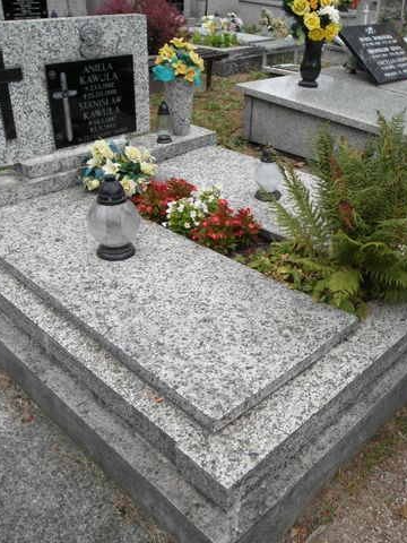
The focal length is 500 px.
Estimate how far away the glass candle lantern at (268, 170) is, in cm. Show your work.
Edges: (268, 146), (268, 202)
Actual size ≈ 27.2 cm
Apparent size = 202 - 146 = 56 px
Distance = focal length * actual size / apparent size = 500 * 27.2 / 56 = 242.9 cm
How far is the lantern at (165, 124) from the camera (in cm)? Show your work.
Edges: (164, 101), (164, 143)
Actual size ≈ 25.0 cm
Apparent size = 143 - 101 = 42 px
Distance = focal length * actual size / apparent size = 500 * 25.0 / 42 = 297.6 cm
